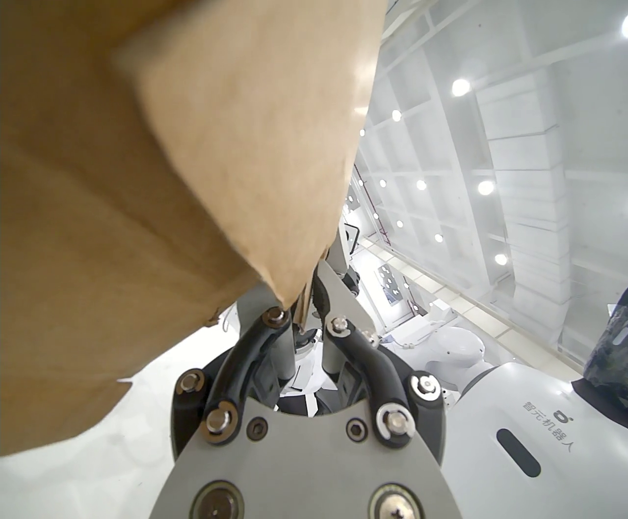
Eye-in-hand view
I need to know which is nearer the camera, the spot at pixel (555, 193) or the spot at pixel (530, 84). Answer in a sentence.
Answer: Checking the spot at pixel (555, 193) against the spot at pixel (530, 84), the one with less depth is the spot at pixel (530, 84).
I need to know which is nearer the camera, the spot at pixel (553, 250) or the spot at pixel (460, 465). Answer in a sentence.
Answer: Checking the spot at pixel (553, 250) against the spot at pixel (460, 465), the one with less depth is the spot at pixel (460, 465).
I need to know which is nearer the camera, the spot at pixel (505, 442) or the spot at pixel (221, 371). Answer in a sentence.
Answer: Checking the spot at pixel (505, 442) against the spot at pixel (221, 371), the one with less depth is the spot at pixel (221, 371).
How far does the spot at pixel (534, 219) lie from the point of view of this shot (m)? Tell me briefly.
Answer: The scene depth at the spot at pixel (534, 219) is 3.19m.
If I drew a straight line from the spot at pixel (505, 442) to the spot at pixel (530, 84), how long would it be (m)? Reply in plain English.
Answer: Straight-line distance, the spot at pixel (505, 442) to the spot at pixel (530, 84): 3.90m.
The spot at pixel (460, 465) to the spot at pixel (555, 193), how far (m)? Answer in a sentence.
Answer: The direct distance between the spot at pixel (460, 465) and the spot at pixel (555, 193) works out to 4.04m.
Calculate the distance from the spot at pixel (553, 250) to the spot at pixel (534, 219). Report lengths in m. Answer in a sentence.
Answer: Going straight from the spot at pixel (553, 250) to the spot at pixel (534, 219) covers 0.51m.
